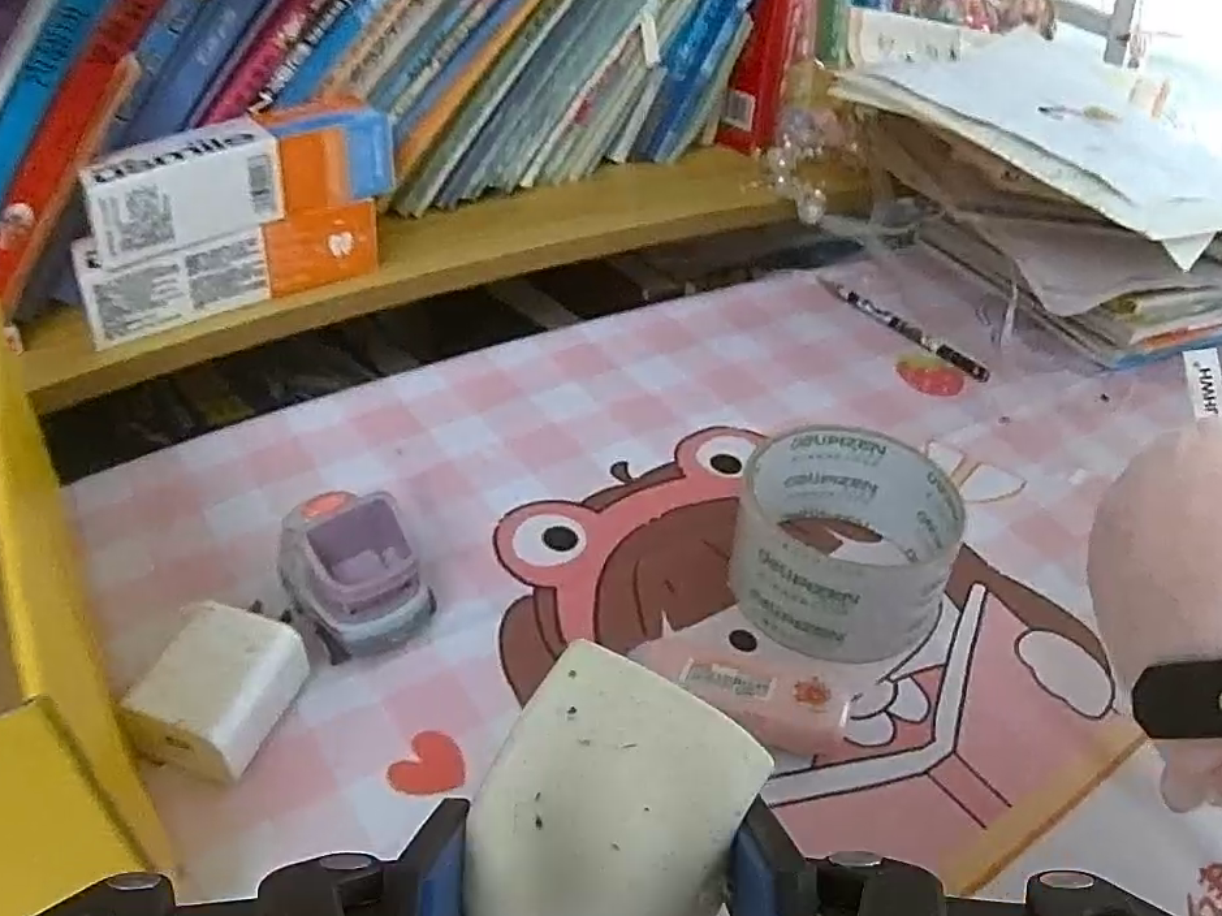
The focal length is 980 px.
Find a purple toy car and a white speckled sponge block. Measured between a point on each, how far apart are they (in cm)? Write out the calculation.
Purple toy car: pixel (353, 575), depth ~ 32.1 cm
White speckled sponge block: pixel (613, 832), depth ~ 13.3 cm
Gap across the image ~ 9.4 cm
Depth gap = 32.1 - 13.3 = 18.8 cm
Straight-line distance = sqrt(gap across the image**2 + depth gap**2) = sqrt(9.4**2 + 18.8**2) = 21.0 cm
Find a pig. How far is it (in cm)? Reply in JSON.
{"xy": [1218, 595], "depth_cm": 20.8}
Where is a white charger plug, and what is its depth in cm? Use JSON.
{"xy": [216, 688], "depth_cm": 28.3}
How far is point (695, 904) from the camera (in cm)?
13.0
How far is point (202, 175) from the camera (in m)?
0.38
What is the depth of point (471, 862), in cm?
13.3
